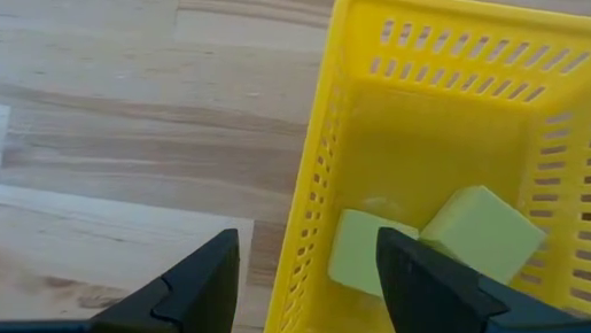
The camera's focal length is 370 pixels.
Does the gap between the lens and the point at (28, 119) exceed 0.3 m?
nope

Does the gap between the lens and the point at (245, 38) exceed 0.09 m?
yep

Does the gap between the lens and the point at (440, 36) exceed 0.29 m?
nope

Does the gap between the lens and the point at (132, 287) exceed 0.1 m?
yep

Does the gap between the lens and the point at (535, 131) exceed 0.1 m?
yep

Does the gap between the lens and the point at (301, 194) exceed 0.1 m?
yep

